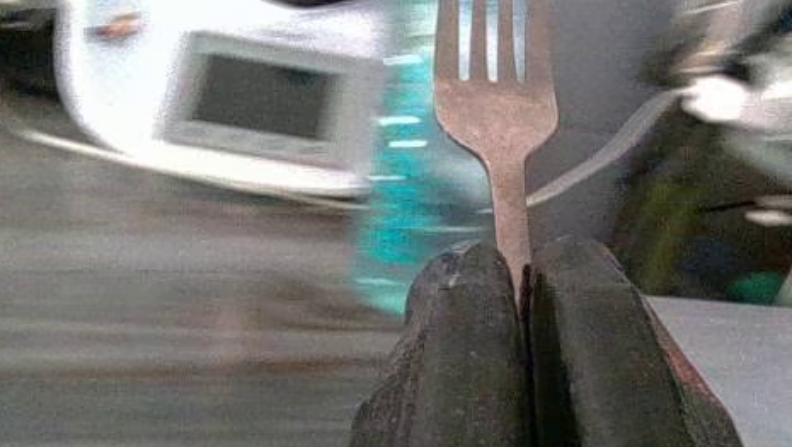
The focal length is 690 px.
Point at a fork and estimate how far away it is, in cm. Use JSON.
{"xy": [498, 118], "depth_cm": 12.3}
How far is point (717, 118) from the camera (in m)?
0.519
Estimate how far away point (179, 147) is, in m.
0.448
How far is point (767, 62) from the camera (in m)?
0.572
